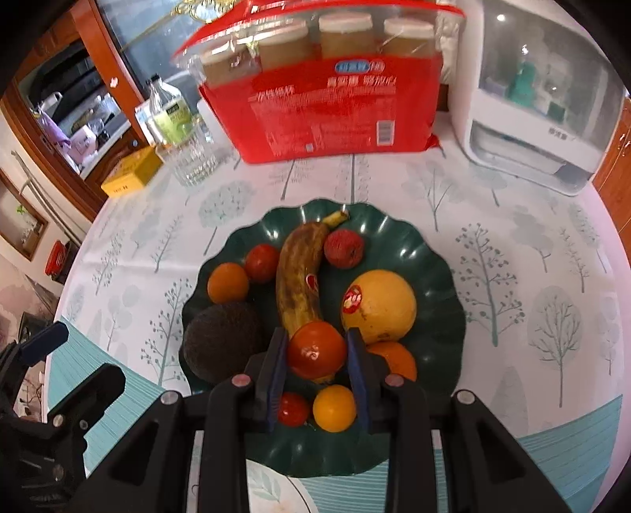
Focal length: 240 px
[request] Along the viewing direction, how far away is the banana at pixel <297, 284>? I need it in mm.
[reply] Roughly 179 millimetres from the viewpoint.
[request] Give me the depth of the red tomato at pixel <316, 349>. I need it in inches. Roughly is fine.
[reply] It's about 4 inches away.
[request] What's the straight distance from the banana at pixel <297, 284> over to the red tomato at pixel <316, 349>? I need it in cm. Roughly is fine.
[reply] roughly 8 centimetres
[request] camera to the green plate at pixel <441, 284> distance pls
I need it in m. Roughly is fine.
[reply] 0.18 metres or so.
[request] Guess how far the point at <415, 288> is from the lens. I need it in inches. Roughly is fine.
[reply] 7 inches, roughly.
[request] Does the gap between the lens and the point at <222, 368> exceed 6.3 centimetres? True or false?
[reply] true
